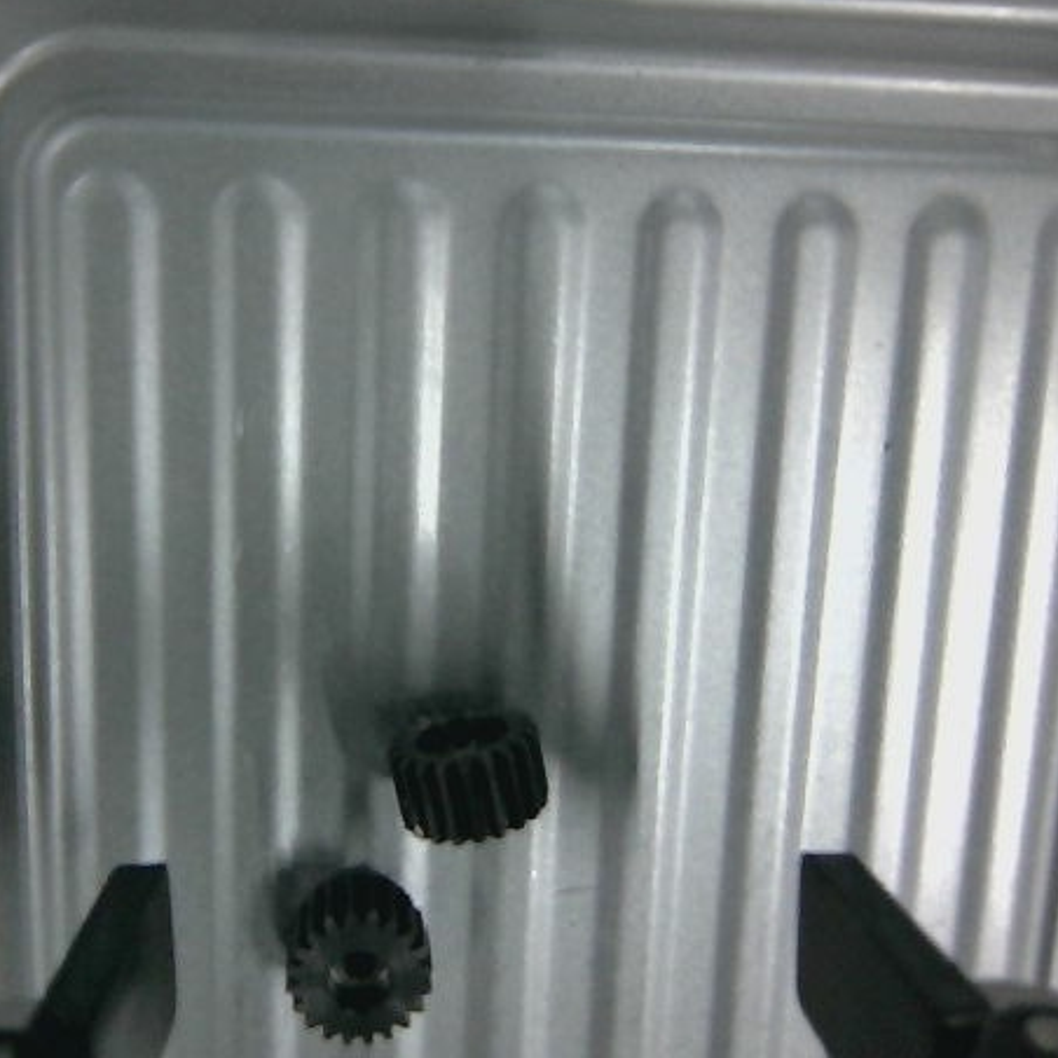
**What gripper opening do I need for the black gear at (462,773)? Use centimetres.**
Close to 2.2 centimetres.

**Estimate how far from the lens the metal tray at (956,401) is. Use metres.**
The depth is 0.170 metres.

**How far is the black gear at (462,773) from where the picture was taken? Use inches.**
Roughly 6.1 inches.

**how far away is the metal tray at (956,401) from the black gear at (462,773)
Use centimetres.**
Around 9.7 centimetres, point to point.

